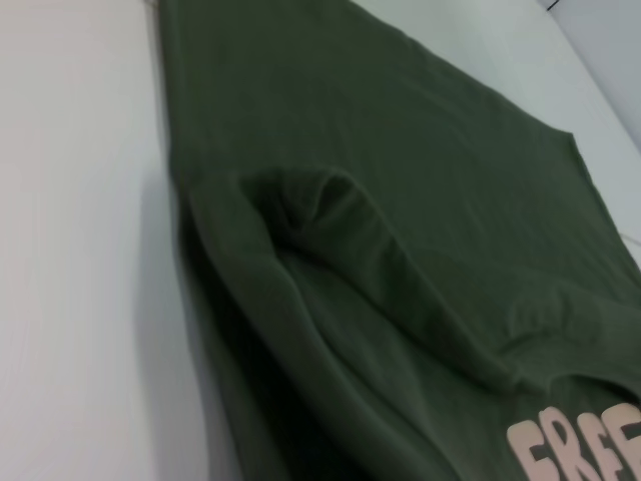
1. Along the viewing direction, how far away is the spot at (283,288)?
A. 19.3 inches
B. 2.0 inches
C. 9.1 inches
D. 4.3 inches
C
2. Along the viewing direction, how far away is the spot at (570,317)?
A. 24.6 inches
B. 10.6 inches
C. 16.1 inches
C
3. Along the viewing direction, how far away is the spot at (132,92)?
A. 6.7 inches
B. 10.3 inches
B
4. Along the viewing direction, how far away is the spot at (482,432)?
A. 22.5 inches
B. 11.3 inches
B
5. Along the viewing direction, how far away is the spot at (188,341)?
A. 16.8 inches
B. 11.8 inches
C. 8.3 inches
C
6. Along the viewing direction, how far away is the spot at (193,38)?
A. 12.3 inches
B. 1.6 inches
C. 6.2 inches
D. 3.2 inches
A
